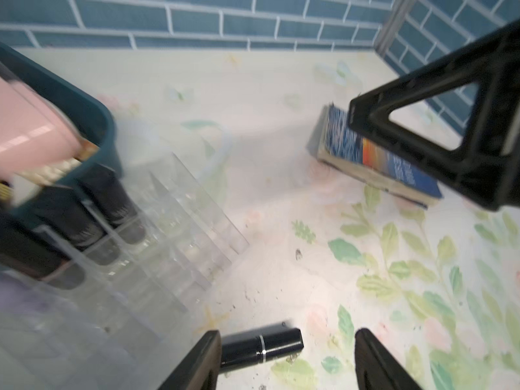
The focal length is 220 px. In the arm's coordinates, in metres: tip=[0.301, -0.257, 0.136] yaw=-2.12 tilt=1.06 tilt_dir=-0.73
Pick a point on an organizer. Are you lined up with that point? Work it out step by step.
Organizer: at (81, 335)
Going straight down, the gripper lands at: (248, 344)
Error right in the image ≈ -0.132 m
Error up in the image ≈ 0.006 m
Image right, in the arm's axes = (cos(yaw), sin(yaw)) = (cos(-2.12), sin(-2.12)) = (-0.522, -0.853)
Image up, in the arm's axes = (-sin(yaw), cos(yaw)) = (0.853, -0.522)
Move = error right × image right + error up × image up = -0.132 × (-0.522, -0.853) + 0.006 × (0.853, -0.522) = (0.074, 0.109) m
New position = tip + move = (0.301, -0.257) + (0.074, 0.109) = (0.375, -0.148) m
Length of the move = √(0.074² + 0.109²) = 0.132 m
Lined up (within 0.02 m)? 0.132 ≥ 0.02, so no
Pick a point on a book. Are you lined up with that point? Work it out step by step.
Book: at (349, 152)
Going straight down, the gripper lands at: (248, 344)
Error right in the image ≈ 0.137 m
Error up in the image ≈ 0.247 m
Image right, in the arm's axes = (cos(yaw), sin(yaw)) = (cos(-2.12), sin(-2.12)) = (-0.522, -0.853)
Image up, in the arm's axes = (-sin(yaw), cos(yaw)) = (0.853, -0.522)
Move = error right × image right + error up × image up = 0.137 × (-0.522, -0.853) + 0.247 × (0.853, -0.522) = (0.139, -0.246) m
New position = tip + move = (0.301, -0.257) + (0.139, -0.246) = (0.440, -0.503) m
Length of the move = √(0.139² + (-0.246)²) = 0.283 m
Lined up (within 0.02 m)? 0.283 ≥ 0.02, so no
